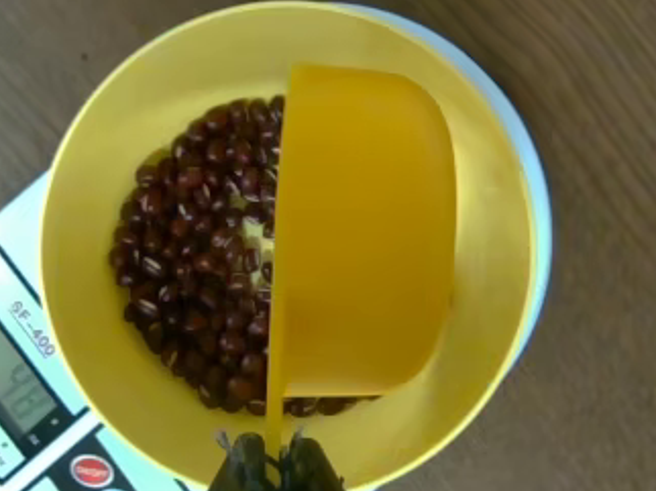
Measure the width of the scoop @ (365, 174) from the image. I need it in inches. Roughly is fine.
1 inch

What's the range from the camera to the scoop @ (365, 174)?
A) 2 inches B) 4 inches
B)

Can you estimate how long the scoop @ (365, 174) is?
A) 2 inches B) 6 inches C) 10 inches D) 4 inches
A)

